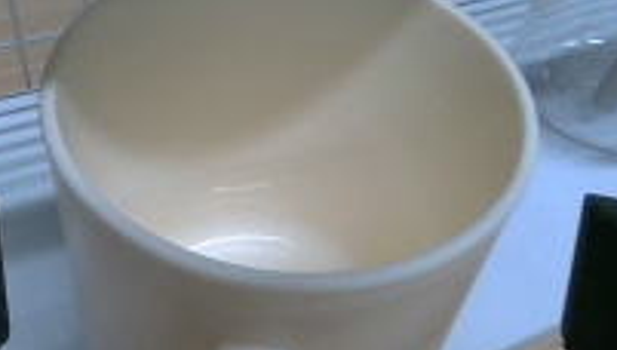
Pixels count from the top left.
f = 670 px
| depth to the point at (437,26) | 13.7 centimeters |
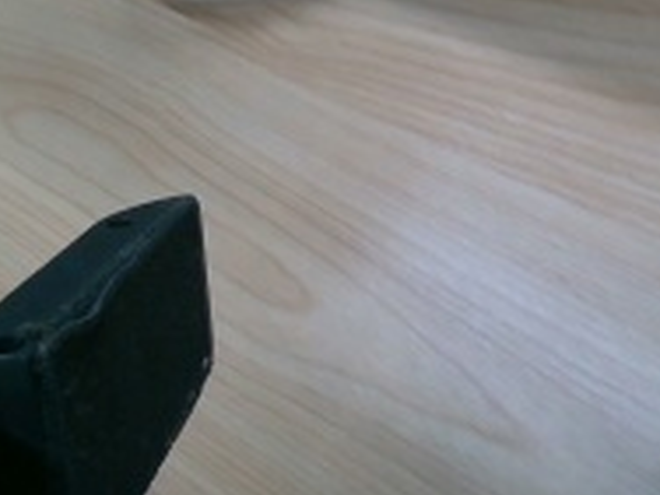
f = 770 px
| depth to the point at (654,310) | 13.4 centimeters |
